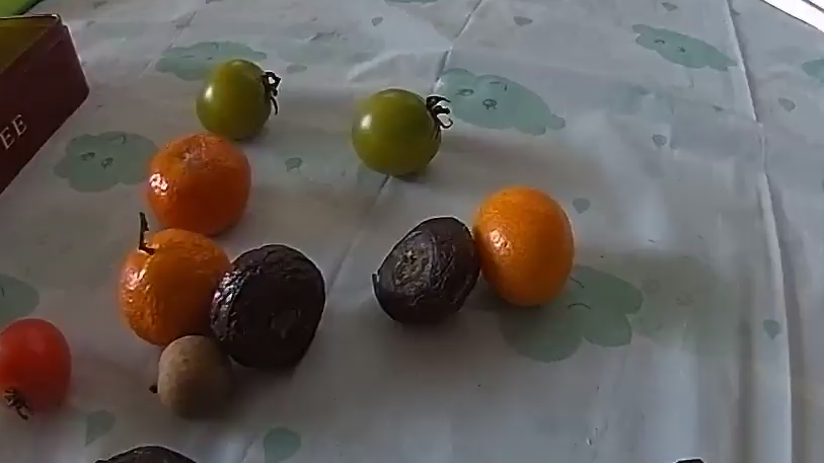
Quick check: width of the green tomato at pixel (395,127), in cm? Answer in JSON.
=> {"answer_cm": 4}
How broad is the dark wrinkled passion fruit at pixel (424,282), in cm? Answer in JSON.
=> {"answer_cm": 4}
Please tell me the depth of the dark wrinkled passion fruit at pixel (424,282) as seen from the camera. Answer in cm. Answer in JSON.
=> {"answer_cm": 20}
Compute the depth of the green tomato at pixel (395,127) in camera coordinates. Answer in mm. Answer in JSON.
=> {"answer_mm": 238}
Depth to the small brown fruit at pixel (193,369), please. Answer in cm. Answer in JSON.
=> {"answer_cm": 18}
